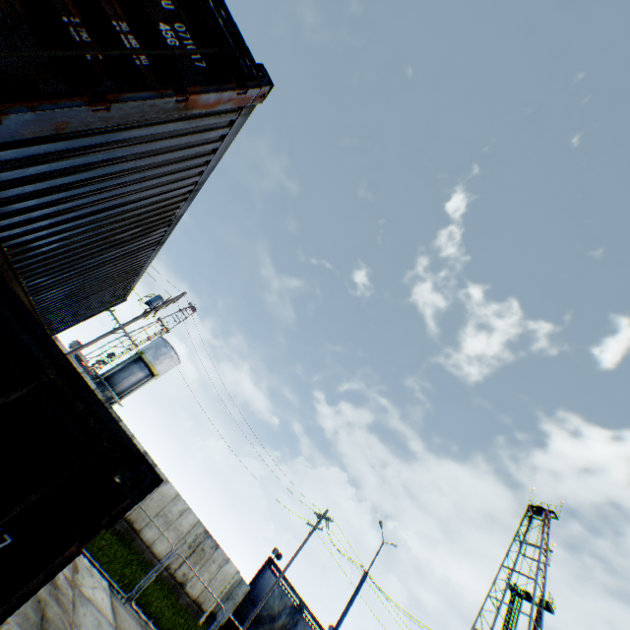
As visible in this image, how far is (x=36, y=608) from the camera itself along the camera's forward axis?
265 inches

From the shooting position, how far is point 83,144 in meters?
2.79

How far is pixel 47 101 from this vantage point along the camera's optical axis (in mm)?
2199

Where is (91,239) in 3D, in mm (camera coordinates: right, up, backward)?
(-3510, 1180, -4938)

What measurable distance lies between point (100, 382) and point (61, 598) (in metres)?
31.2

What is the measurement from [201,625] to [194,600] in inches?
52.5

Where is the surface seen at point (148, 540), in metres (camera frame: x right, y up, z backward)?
(-10.23, -13.85, -19.31)

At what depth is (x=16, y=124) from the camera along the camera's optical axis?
2150mm

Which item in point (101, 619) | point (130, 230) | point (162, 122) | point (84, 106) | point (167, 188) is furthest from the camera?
point (101, 619)

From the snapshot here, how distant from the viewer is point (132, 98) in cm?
255

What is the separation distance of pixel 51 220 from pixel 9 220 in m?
0.48

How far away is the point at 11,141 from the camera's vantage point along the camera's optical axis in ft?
7.41

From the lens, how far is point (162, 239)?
7180 millimetres

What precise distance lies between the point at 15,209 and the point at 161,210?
7.88 feet

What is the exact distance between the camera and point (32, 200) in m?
3.16

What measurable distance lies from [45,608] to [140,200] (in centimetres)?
925

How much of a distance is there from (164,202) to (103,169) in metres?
1.84

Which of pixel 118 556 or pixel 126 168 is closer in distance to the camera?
pixel 126 168

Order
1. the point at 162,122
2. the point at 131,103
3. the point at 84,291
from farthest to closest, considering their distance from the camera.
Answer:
the point at 84,291 → the point at 162,122 → the point at 131,103

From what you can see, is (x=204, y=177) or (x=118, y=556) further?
(x=118, y=556)

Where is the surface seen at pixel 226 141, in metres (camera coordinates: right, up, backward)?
(-1.18, 2.33, -4.22)

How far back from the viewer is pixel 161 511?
20.0 meters
